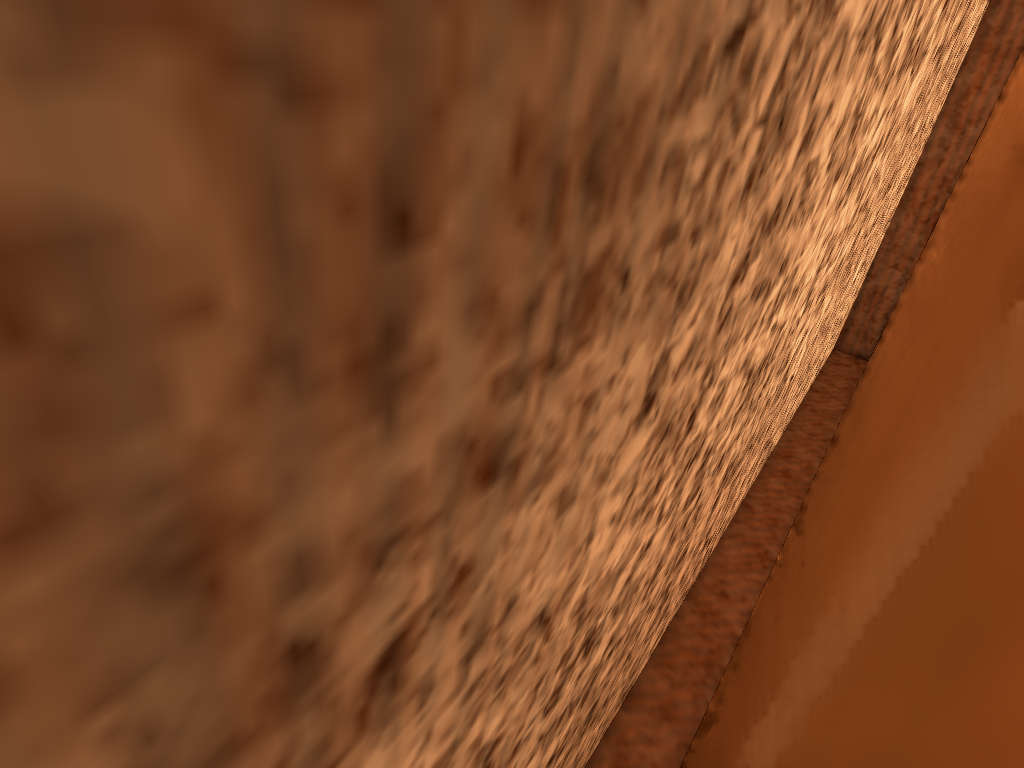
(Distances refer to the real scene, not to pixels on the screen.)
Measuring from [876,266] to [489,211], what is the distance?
2799 millimetres

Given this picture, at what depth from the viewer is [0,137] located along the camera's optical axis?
95 millimetres

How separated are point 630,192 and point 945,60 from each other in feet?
5.66

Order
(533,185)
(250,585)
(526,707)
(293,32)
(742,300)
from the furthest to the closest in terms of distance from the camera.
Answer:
(742,300), (526,707), (533,185), (250,585), (293,32)

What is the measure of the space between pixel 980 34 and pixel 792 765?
8.992 feet

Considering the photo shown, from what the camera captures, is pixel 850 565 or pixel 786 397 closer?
pixel 850 565

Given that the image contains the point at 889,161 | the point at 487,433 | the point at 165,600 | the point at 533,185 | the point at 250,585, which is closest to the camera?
the point at 165,600

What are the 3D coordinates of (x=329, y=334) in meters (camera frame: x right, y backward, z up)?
(-0.051, -0.169, 0.014)

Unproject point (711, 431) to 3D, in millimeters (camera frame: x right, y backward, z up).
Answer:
(262, -801, -62)

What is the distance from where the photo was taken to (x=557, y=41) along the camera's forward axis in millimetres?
200

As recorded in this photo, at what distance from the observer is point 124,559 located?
0.14 m

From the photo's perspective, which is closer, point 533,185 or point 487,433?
point 533,185

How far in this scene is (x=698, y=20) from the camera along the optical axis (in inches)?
11.02

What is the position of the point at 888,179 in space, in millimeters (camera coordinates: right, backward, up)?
(943, -1524, 512)

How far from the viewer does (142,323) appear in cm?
12.5

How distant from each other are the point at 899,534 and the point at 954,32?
1739 millimetres

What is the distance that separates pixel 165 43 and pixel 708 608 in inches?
64.05

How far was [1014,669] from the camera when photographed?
7.1cm

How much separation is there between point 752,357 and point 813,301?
47.7cm

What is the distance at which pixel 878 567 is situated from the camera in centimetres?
18.3

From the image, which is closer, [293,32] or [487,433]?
[293,32]

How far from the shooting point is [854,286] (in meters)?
2.18

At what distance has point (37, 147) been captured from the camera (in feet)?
0.33
